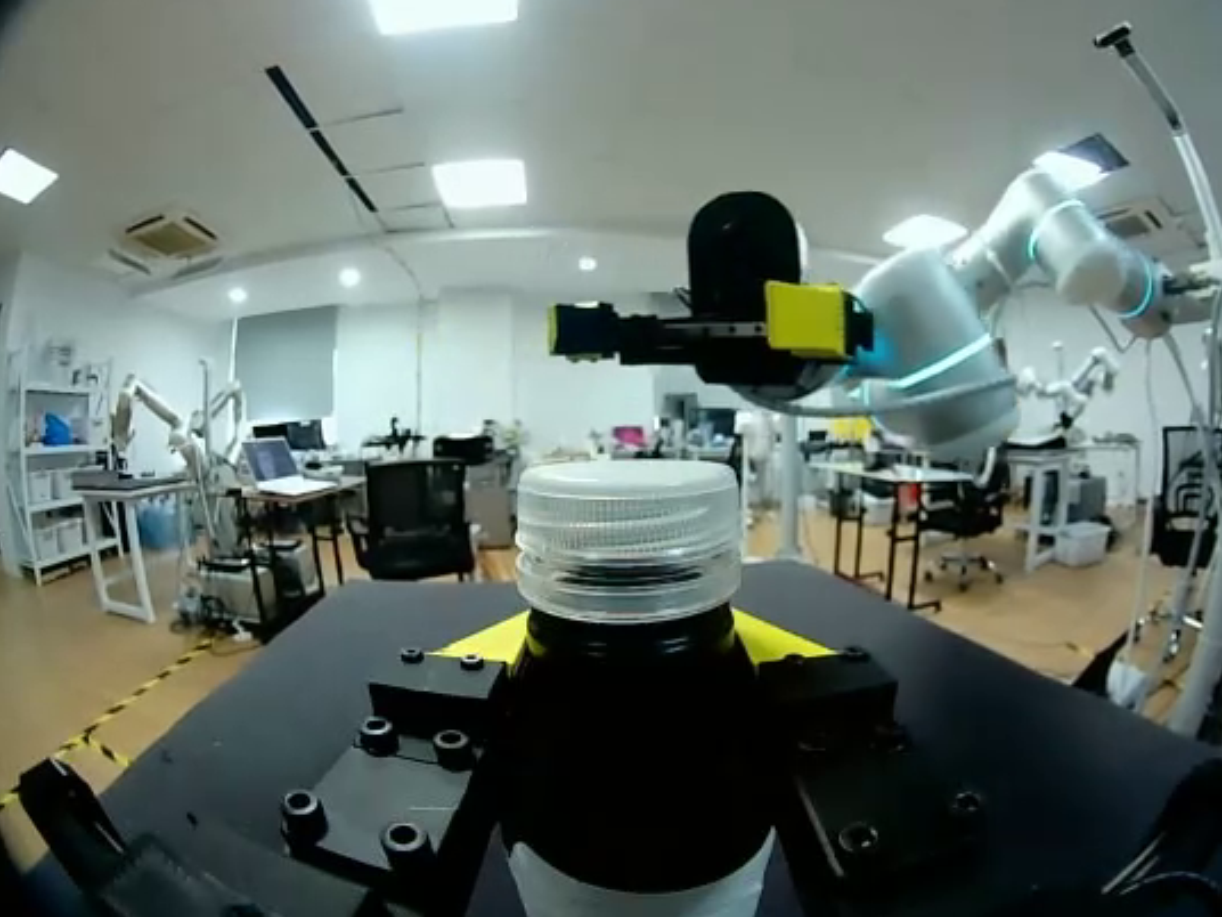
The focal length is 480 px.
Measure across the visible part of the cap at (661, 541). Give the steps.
Physical span ≈ 4.5 cm
Endpoints: (516, 541), (742, 541)
Span in the image = 742 - 516 = 226 px
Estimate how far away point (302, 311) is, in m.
4.138
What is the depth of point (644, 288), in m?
4.628
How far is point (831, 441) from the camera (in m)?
4.770
